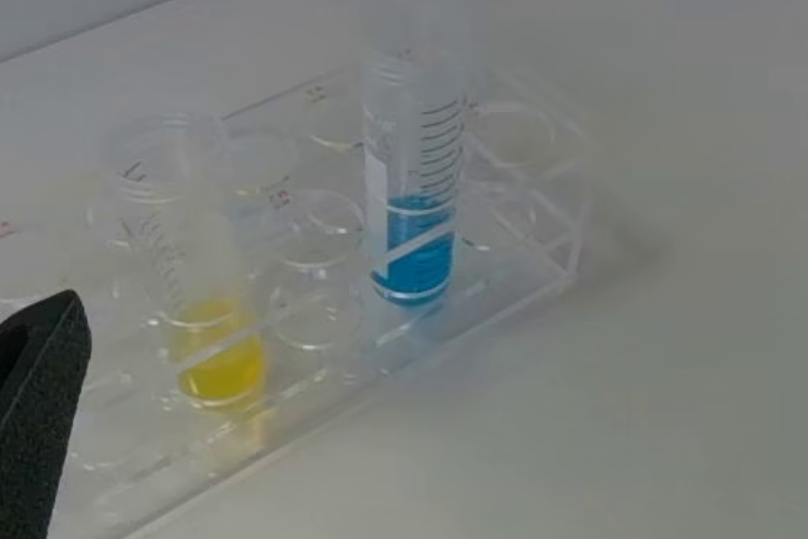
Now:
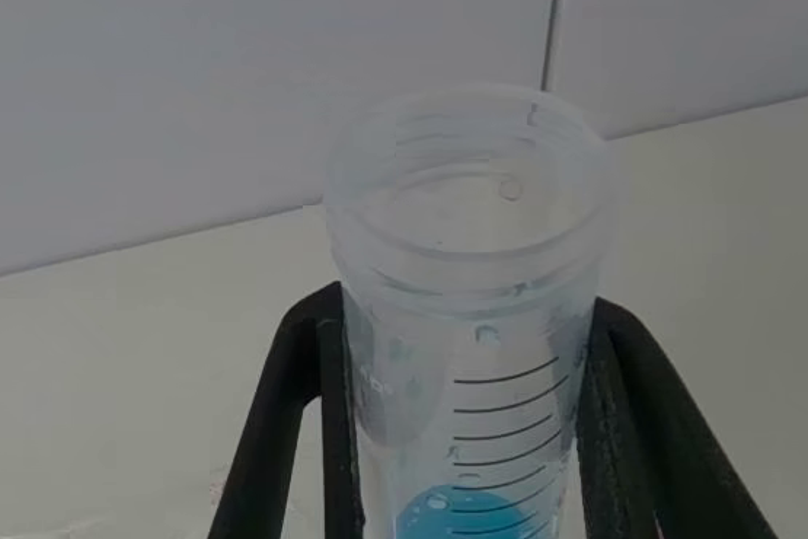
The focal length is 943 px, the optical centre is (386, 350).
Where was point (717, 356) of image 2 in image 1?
[483, 54]
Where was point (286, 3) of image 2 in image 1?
out of view
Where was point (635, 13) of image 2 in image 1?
out of view
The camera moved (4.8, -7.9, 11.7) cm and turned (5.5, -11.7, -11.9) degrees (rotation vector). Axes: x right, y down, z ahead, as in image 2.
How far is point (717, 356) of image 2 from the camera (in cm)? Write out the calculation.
Same point in image 1: (483, 54)
Lens distortion: small
With the camera's turn undone = (483, 54) rotated by (-5.5, 11.7, 11.9) degrees = (731, 186)
Disparity in y = 186 - 356 = -170 px
Pixels from centre = 186 - 350 = -164 px
Depth = (focal length * move down - pixels from centre * move ahead) / disparity = (943 * (-7.9) - (-164) * 11.7) / (-170) = (-7449.7 - (-1918.8)) / (-170) = -5530.9 / (-170) = 32.5 cm
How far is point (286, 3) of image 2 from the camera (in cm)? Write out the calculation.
Same point in image 1: out of view, so can't triangulate
Estimated depth ≈ 31.7 cm
